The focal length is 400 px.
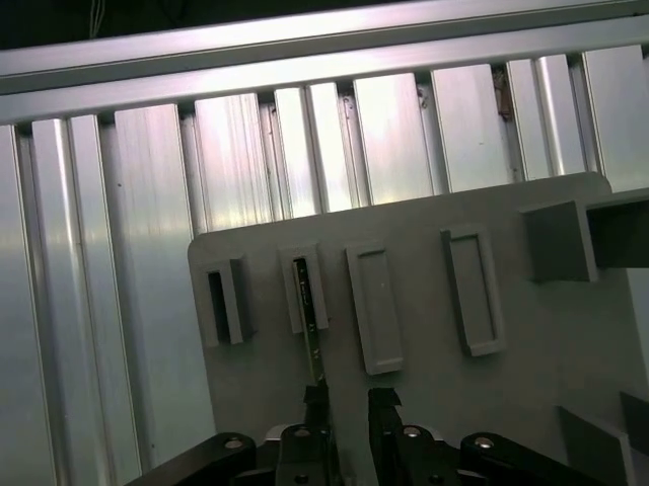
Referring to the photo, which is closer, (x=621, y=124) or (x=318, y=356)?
(x=318, y=356)

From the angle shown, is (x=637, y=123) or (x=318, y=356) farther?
(x=637, y=123)

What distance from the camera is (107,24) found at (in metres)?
1.04

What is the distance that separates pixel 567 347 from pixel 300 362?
12.7cm

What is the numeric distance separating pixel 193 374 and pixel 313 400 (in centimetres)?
8.3

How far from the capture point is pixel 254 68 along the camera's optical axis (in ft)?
0.66

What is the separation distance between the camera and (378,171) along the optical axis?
19.9 cm

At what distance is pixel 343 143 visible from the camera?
20.0 cm

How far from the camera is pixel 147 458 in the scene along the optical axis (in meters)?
0.19

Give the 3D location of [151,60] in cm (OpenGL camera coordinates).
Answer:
(-8.5, 9.3, -19.7)

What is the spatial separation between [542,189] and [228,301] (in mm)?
157

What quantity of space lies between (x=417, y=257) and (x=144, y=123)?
148 millimetres

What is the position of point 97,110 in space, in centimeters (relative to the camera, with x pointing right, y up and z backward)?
(-11.1, 6.8, -19.6)

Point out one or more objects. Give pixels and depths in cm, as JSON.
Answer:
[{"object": "slotted block", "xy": [289, 294], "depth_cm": 17.3}, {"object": "grey fixture plate", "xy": [527, 405], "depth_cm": 18.8}]

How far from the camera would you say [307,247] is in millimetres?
167

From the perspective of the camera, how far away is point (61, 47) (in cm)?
19.4

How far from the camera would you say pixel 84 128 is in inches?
7.72
